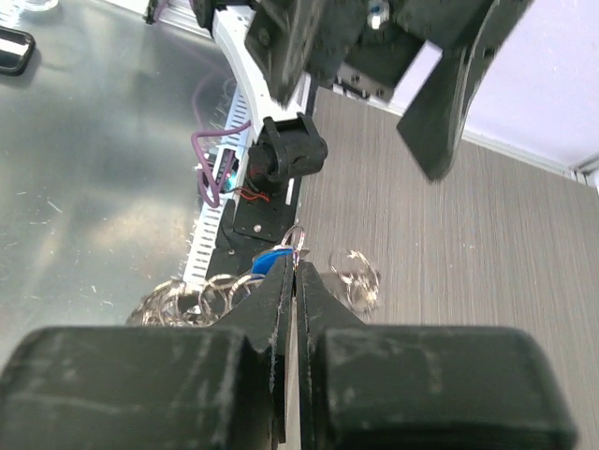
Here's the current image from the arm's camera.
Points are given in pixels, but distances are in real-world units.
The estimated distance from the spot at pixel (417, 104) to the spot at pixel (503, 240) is 574 mm.
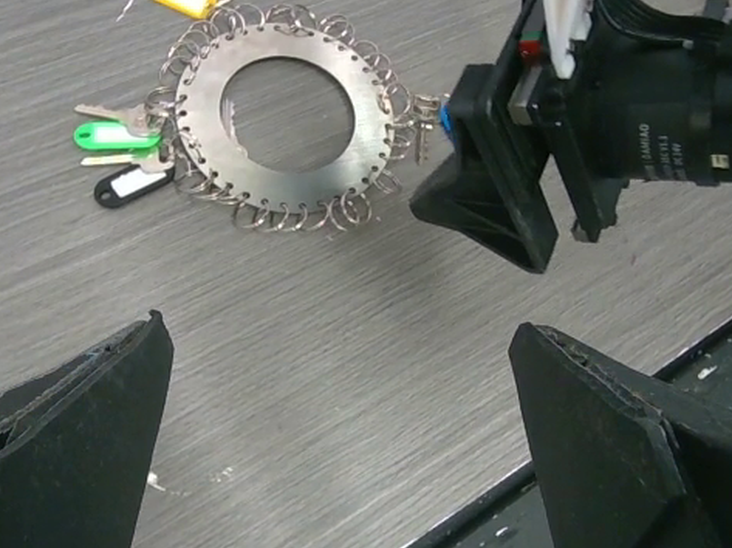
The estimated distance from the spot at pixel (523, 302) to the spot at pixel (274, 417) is 172 mm.
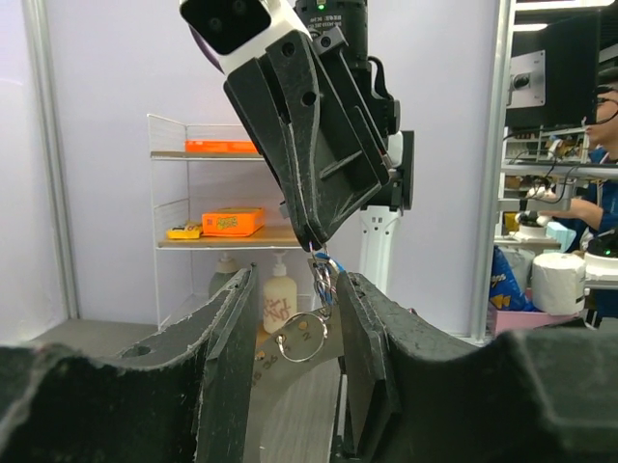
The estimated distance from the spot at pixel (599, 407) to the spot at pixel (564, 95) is 973 mm.
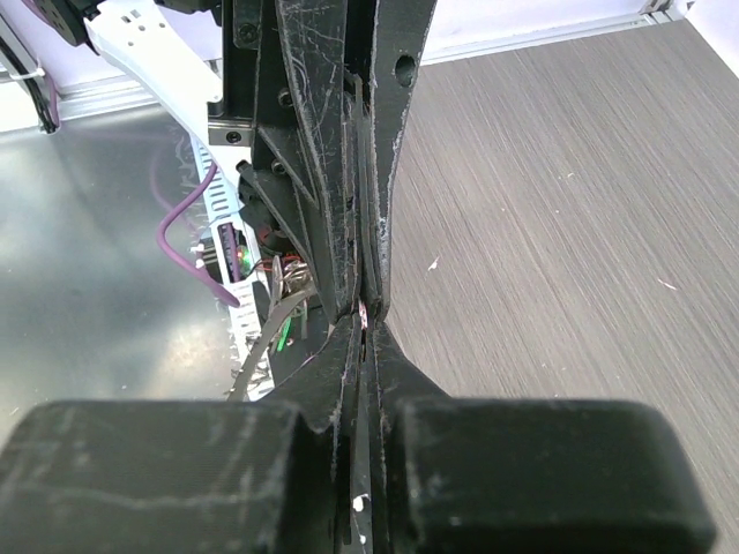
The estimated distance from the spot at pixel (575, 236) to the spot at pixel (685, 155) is 238 mm.
